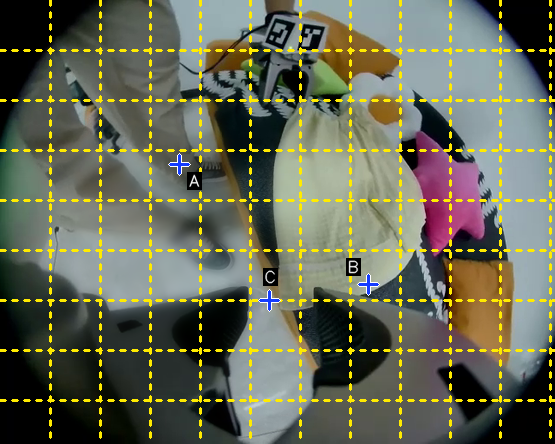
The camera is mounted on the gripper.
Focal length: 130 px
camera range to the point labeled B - 5.8 inches.
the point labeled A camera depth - 15.2 inches.
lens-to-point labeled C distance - 18.9 inches.
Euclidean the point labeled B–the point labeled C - 17.2 inches.
